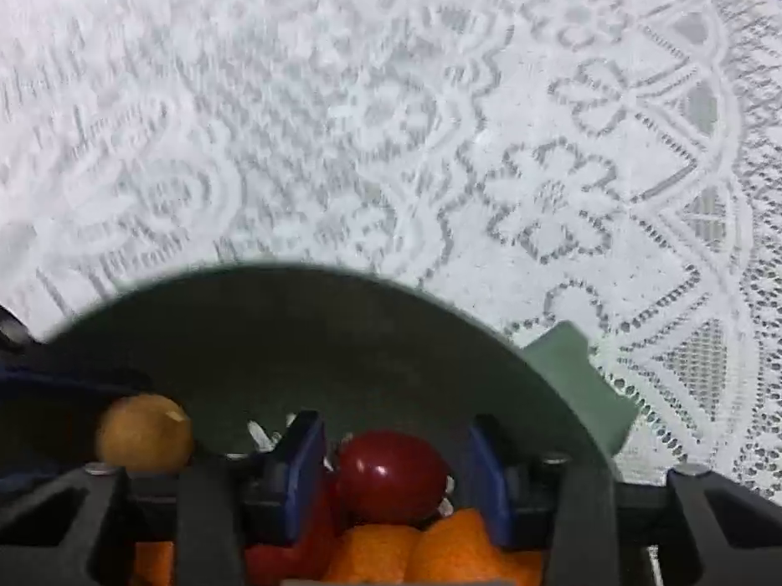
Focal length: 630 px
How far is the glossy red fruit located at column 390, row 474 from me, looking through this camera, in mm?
179 mm
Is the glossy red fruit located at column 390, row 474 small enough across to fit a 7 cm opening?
yes
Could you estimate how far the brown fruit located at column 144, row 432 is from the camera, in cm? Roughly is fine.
16 cm
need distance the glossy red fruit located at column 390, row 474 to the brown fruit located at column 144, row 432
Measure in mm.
72 mm
